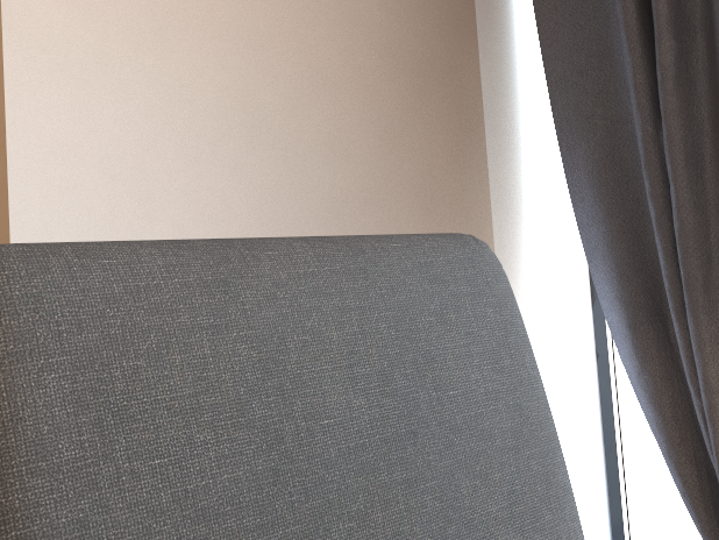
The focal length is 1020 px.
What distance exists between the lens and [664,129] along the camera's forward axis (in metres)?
2.54

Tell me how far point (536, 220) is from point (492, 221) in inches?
8.5

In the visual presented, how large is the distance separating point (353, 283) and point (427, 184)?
6.33ft

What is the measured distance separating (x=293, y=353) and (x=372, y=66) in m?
1.91

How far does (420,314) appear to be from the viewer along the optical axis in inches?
24.0

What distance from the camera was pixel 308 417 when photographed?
0.53 metres

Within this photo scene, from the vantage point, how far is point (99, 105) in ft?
6.02

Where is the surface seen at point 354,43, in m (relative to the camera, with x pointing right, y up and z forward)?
(-0.01, 0.52, 2.33)

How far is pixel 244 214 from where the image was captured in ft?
6.77

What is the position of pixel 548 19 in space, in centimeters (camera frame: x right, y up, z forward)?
(54, 72, 286)

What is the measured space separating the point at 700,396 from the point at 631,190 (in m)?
0.60

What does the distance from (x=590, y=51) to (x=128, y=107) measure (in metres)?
1.47

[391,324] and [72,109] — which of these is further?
[72,109]

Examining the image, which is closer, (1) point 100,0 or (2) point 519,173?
(1) point 100,0

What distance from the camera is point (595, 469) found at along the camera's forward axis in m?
2.97

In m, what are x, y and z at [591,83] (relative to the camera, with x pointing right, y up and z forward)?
(0.66, 0.53, 2.83)

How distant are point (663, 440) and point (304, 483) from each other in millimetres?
2364

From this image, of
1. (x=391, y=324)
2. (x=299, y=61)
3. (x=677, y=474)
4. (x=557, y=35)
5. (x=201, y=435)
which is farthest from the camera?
(x=557, y=35)

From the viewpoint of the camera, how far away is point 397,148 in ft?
7.94

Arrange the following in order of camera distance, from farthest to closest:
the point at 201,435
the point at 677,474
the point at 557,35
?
the point at 557,35 → the point at 677,474 → the point at 201,435

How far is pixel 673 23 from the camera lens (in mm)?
2533

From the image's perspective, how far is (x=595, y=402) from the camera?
3.00 meters

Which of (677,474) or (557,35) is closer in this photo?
(677,474)
